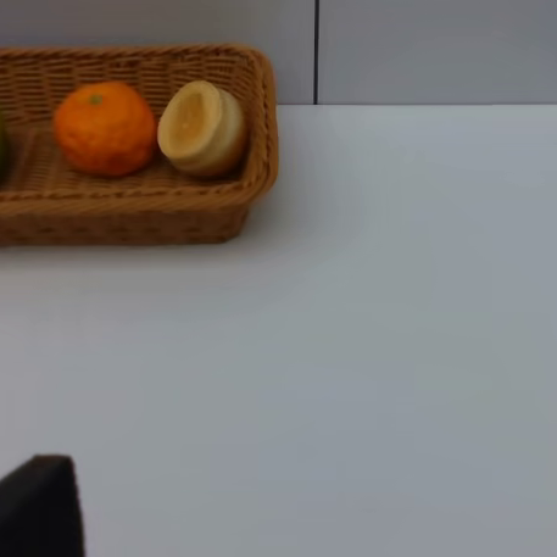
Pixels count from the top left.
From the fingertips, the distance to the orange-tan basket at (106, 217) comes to 43.2 cm.
